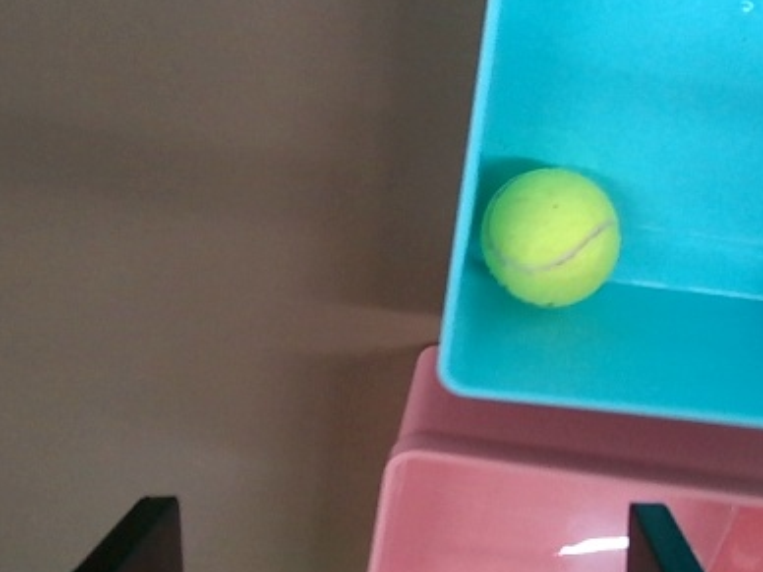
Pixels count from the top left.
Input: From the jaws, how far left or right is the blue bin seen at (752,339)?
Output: right by 16.1 cm
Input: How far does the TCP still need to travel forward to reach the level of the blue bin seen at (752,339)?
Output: roughly 22.0 cm
